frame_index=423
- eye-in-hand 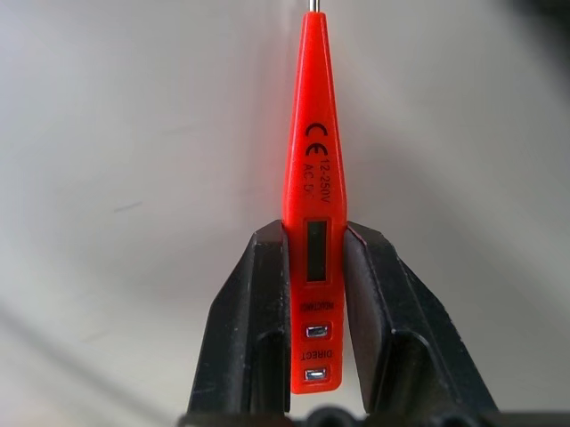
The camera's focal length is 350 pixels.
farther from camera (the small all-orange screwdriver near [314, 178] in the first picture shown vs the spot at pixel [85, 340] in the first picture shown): the spot at pixel [85, 340] in the first picture shown
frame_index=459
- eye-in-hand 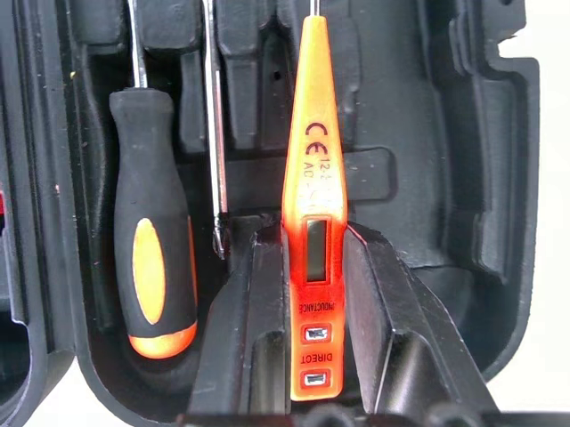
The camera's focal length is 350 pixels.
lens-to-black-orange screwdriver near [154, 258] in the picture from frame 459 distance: 10.1 centimetres
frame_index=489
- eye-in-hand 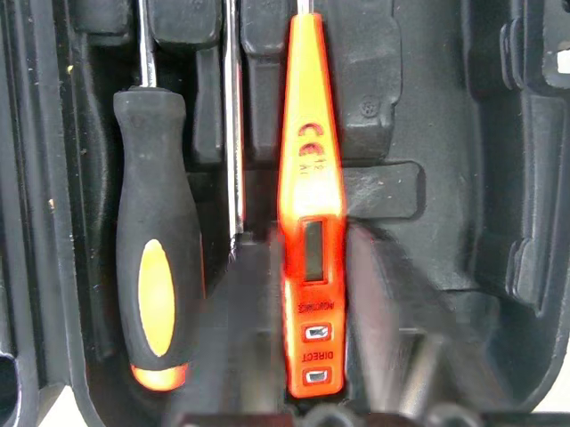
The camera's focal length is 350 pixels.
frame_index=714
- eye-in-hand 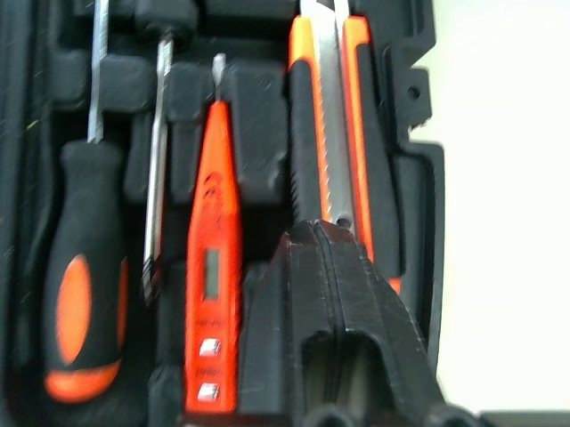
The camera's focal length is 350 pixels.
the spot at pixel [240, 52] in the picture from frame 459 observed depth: 10.5 centimetres
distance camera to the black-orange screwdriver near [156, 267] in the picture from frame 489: 8.9 centimetres
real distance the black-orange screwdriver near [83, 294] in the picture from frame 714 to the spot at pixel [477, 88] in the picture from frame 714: 17.6 centimetres
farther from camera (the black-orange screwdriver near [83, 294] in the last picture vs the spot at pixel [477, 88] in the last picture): the spot at pixel [477, 88] in the last picture
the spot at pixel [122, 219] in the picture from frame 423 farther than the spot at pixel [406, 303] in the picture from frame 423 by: 3.3 centimetres
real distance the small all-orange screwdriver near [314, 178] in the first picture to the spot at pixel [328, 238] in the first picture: 1.6 centimetres
